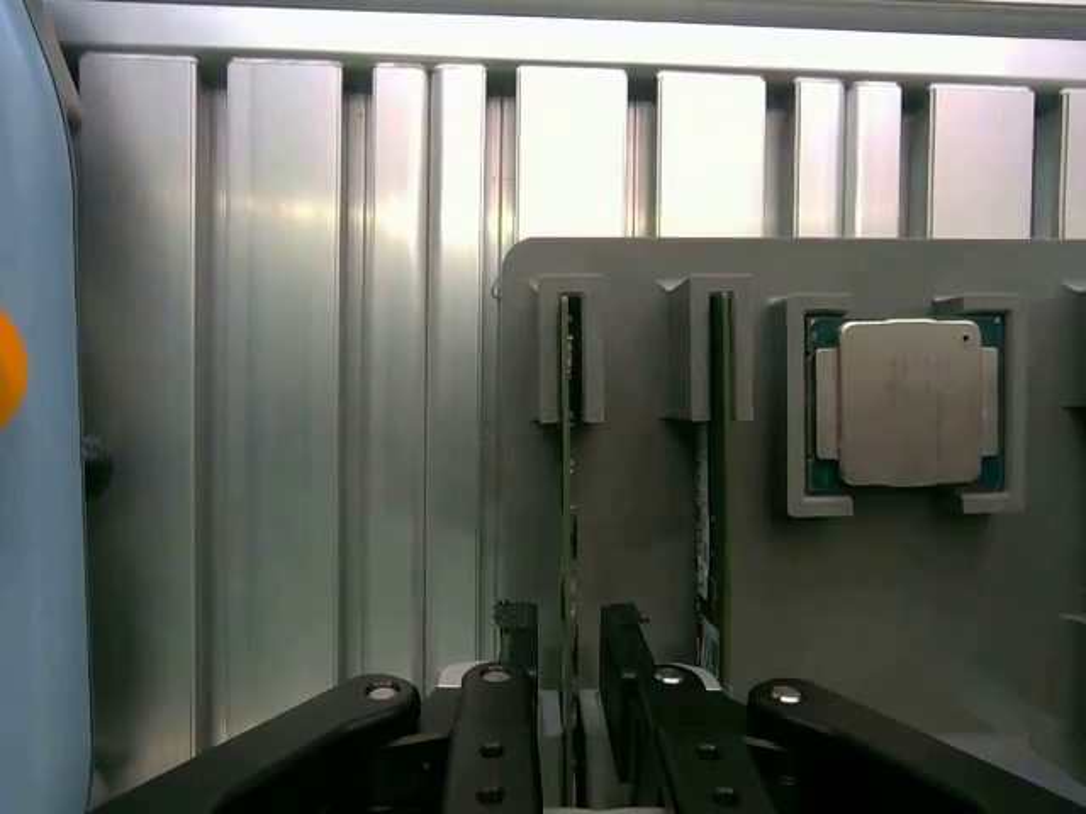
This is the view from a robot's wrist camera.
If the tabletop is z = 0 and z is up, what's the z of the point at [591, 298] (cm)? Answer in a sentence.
Its height is 3.1cm.
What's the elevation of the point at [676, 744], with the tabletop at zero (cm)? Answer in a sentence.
It's 10.5cm up.
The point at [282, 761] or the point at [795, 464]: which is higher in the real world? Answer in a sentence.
The point at [282, 761] is higher.
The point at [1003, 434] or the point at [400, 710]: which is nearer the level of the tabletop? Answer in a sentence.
It's the point at [1003, 434].
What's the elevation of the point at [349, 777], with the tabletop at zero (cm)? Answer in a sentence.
Its height is 9.9cm.
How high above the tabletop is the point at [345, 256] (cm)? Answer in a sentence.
Its height is 0.0cm.
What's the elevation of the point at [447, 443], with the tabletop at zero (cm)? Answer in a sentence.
It's 0.0cm up.
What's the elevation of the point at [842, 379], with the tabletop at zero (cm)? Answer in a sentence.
Its height is 2.1cm.
